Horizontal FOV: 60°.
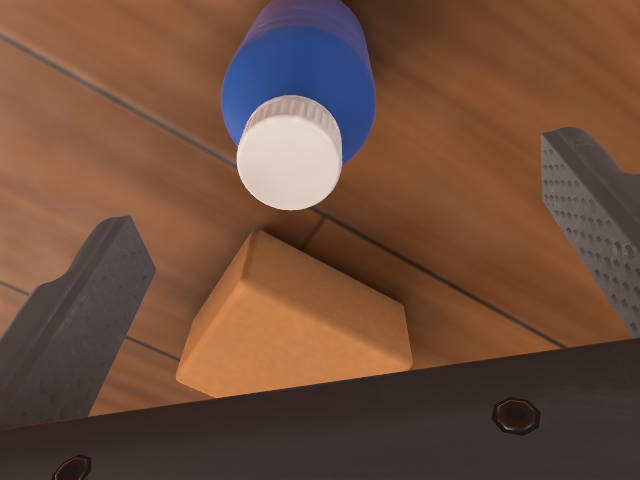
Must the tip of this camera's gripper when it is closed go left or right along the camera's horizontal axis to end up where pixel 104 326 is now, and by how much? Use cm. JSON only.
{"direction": "left", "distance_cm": 5.5}

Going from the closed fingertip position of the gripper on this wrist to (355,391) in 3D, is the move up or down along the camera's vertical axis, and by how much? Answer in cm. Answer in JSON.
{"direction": "down", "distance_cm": 2.7}

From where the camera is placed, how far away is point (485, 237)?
0.974ft

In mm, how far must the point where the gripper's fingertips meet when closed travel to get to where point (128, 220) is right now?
57

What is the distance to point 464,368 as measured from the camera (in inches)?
2.52

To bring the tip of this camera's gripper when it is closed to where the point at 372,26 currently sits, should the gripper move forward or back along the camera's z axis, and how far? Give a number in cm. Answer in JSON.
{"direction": "forward", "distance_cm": 8.8}

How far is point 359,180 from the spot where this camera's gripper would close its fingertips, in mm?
131

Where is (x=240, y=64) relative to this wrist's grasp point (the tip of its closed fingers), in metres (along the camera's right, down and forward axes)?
(-0.028, -0.045, 0.020)

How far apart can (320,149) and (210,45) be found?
13.1 centimetres

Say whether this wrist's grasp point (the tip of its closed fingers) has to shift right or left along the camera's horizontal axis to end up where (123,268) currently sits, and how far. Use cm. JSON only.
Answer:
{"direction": "left", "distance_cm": 5.5}

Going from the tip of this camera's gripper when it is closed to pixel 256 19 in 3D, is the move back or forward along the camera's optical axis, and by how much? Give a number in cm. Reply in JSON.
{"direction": "forward", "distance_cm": 6.6}

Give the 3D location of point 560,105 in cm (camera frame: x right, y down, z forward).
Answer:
(11.2, -6.3, 25.7)

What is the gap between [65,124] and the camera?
268 mm

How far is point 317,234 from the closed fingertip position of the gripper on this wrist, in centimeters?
14.6

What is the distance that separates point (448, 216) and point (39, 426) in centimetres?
24.5

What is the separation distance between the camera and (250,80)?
6.64 inches

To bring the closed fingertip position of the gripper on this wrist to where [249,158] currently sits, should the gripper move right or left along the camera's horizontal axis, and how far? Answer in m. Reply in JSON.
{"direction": "left", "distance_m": 0.022}

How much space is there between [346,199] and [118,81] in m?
0.123

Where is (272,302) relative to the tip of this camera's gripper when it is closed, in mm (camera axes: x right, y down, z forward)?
(-26, 38, 108)

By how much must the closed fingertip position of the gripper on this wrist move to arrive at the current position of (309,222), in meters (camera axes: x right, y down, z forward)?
(-0.009, 0.000, 0.142)
